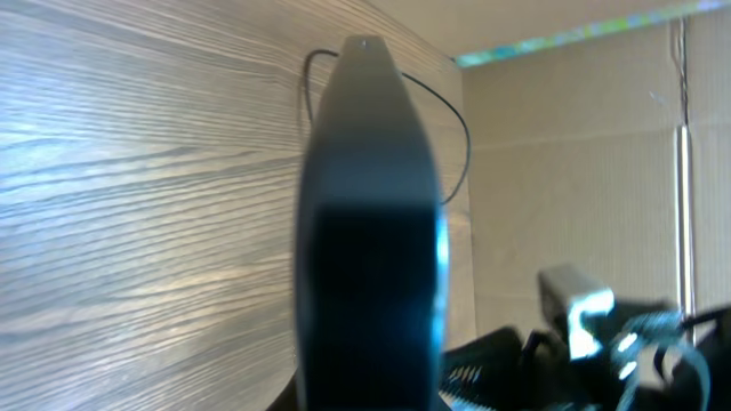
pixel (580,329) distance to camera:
203 mm
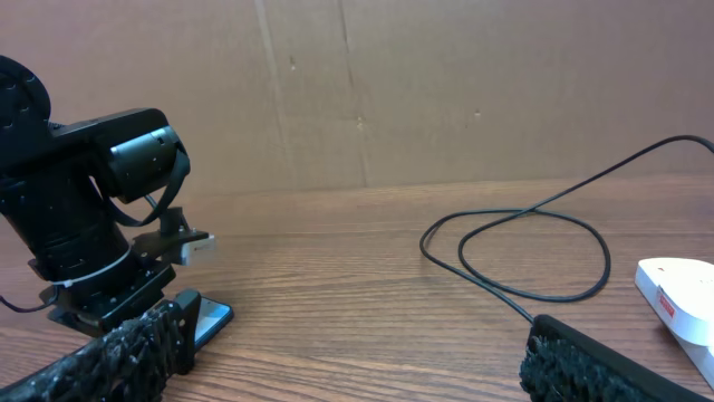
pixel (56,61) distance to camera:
726 mm
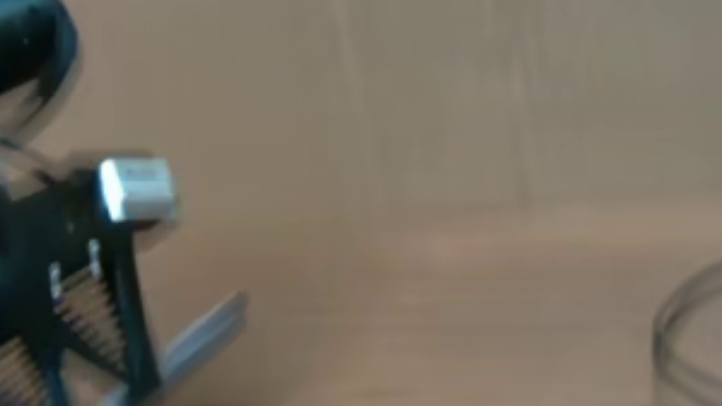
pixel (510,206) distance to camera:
657 mm
